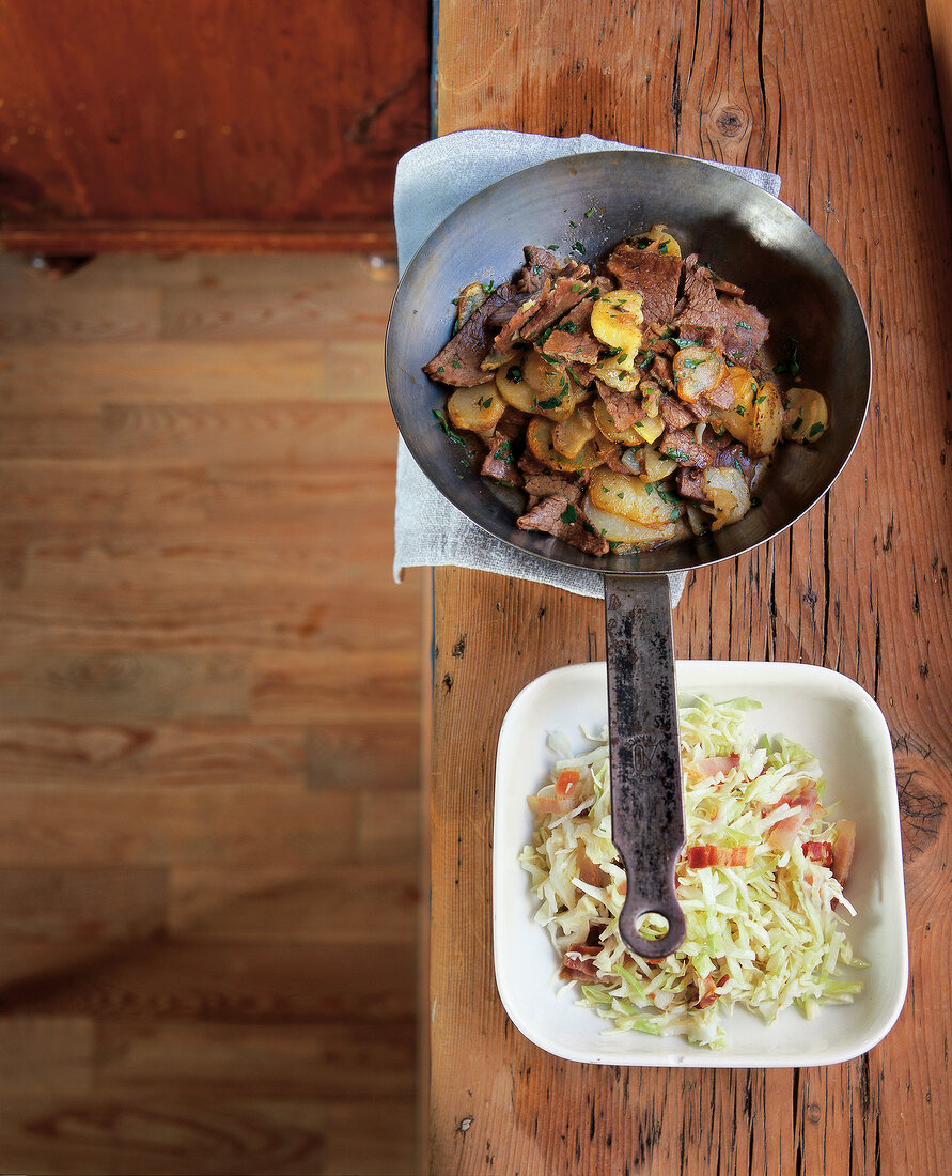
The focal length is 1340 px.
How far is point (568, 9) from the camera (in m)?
0.827
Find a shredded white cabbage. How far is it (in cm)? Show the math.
Pixel: (721, 904)
Edge pixels: (552, 773), (848, 1001)
Span in the image = sqrt((848 - 552)^2 + (1001 - 773)^2) = 374 px
Real span ≈ 19.4 cm
Distance = focal length * real span / span in the image = 1340 * 19.4 / 374 = 69.5 cm
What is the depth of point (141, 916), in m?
1.100
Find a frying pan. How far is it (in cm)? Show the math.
Pixel: (637, 579)
Edge pixels: (620, 151), (660, 950)
Span in the image = sqrt((660 - 620)^2 + (950 - 151)^2) = 800 px
Real span ≈ 43.3 cm
Distance = focal length * real span / span in the image = 1340 * 43.3 / 800 = 72.5 cm
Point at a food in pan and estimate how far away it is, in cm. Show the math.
Pixel: (621, 395)
Edge pixels: (437, 355), (818, 436)
Span in the image = sqrt((818 - 437)^2 + (436 - 355)^2) = 390 px
Real span ≈ 20.7 cm
Distance = focal length * real span / span in the image = 1340 * 20.7 / 390 = 71.1 cm
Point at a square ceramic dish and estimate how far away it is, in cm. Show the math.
Pixel: (870, 877)
Edge pixels: (493, 904), (898, 834)
Span in the image = sqrt((898 - 493)^2 + (904 - 834)^2) = 411 px
Real span ≈ 21.4 cm
Distance = focal length * real span / span in the image = 1340 * 21.4 / 411 = 69.8 cm
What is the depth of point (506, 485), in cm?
73.1
